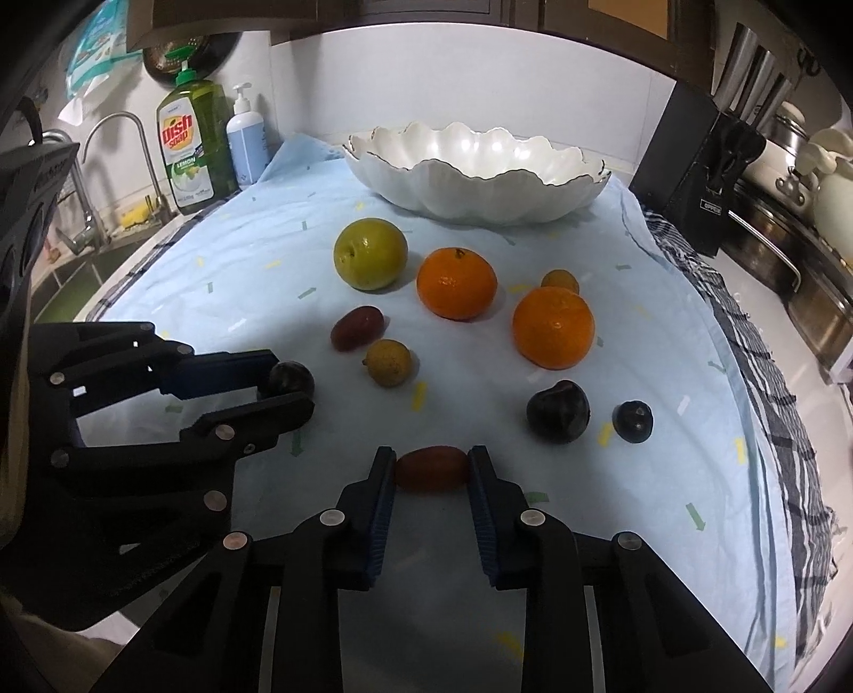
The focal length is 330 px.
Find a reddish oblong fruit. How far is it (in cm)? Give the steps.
Pixel: (433, 469)
Edges: (430, 446), (433, 494)
Size in the image = sqrt((433 - 430)**2 + (494 - 446)**2) = 48 px
Real size ~ 1.8 cm
Depth = focal length * real size / size in the image = 330 * 1.8 / 48 = 12.4 cm
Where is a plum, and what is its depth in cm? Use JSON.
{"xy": [291, 377], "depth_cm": 13.4}
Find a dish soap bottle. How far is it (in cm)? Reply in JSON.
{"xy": [195, 141], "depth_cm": 29.1}
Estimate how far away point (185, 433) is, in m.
0.085
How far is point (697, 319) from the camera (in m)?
0.183
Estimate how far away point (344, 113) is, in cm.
37.4
